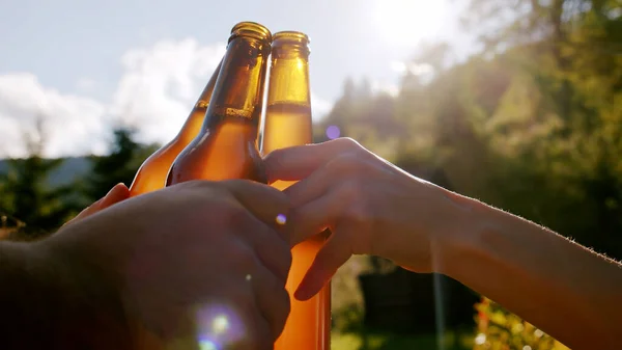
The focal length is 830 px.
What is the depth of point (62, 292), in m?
0.343
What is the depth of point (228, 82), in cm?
51.4
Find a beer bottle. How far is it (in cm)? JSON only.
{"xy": [231, 115], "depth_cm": 52.7}
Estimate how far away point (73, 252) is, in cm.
35.5
